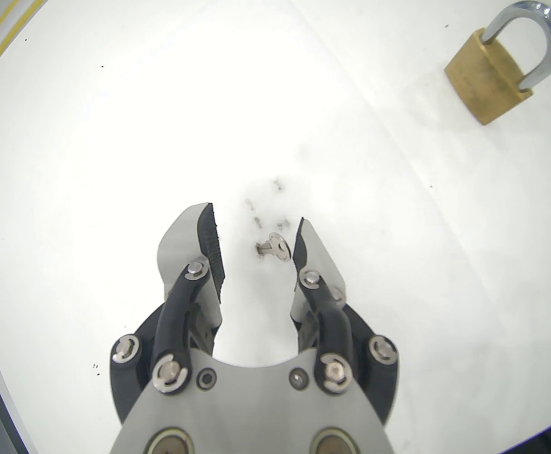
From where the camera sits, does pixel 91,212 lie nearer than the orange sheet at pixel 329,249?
Not found
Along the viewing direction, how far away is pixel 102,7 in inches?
7.1
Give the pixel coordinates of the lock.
486,81
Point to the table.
121,120
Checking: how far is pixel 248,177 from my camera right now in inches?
6.3
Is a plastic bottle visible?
Nope
